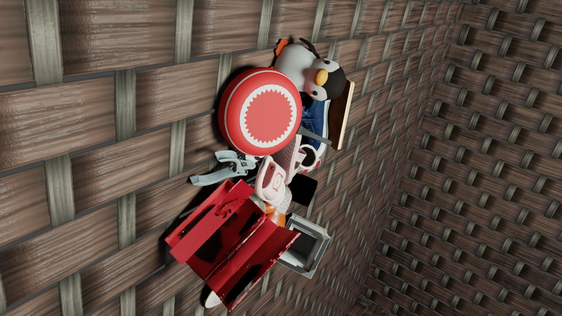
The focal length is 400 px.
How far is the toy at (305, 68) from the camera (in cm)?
102.0
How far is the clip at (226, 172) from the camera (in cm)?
92.6
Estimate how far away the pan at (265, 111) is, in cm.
97.6
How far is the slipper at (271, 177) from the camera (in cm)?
110.3
